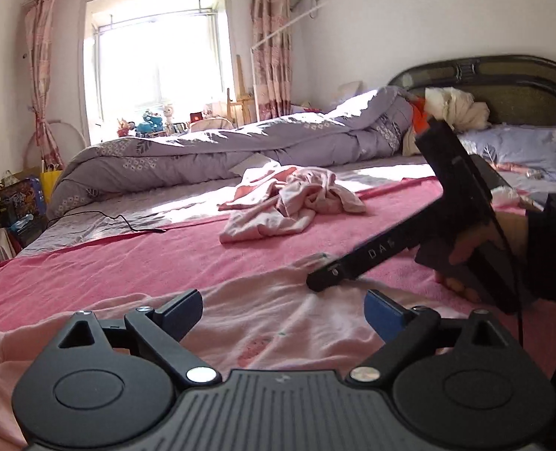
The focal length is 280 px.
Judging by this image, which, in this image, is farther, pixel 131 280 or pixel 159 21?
pixel 159 21

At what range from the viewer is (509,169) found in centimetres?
73.8

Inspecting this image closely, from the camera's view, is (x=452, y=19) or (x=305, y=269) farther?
(x=452, y=19)

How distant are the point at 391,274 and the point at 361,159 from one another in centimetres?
100.3

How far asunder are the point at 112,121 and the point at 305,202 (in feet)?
10.106

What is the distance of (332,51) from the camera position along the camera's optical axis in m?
2.105

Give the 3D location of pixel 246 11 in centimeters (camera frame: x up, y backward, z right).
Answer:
(213.5, -216.6, -33.2)

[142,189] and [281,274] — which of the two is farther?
[142,189]

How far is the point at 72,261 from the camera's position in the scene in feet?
1.326

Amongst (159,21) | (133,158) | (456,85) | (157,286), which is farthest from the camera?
(159,21)

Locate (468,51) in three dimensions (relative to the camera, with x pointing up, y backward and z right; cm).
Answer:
(95.0, -101.6, 101.8)

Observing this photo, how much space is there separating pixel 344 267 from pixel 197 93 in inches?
126.97

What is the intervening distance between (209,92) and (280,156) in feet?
7.565

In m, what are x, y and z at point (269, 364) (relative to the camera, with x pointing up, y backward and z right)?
(-0.085, -0.156, -0.005)

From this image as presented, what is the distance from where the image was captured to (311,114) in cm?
123.5

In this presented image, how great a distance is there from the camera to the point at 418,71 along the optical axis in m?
1.339

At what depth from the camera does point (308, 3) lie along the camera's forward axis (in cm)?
212.5

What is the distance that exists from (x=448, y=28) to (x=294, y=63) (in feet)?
5.488

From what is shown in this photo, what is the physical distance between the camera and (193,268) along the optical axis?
0.352 metres

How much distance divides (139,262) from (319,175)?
0.441 m

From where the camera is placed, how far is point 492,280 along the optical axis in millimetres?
188

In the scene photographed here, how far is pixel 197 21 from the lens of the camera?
2547mm

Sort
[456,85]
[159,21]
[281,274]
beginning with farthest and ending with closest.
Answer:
[159,21], [456,85], [281,274]
